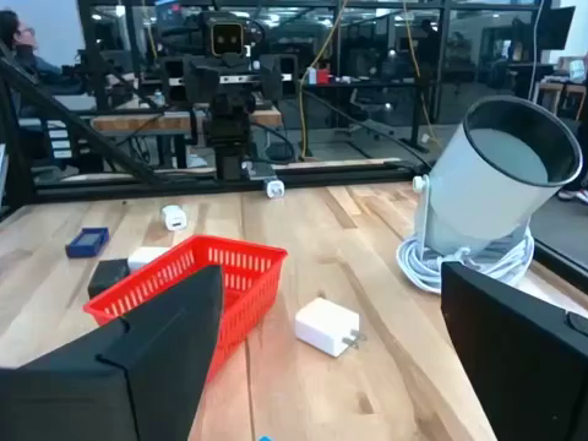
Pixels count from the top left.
Input: tell me up or down in the wrist image to point at the white plug-in charger block seen at (325, 322)
Output: Down
Input: Estimate how much forward motion is left before the fingertips draw even with the white plug-in charger block seen at (325, 322).
Output: 19.1 cm
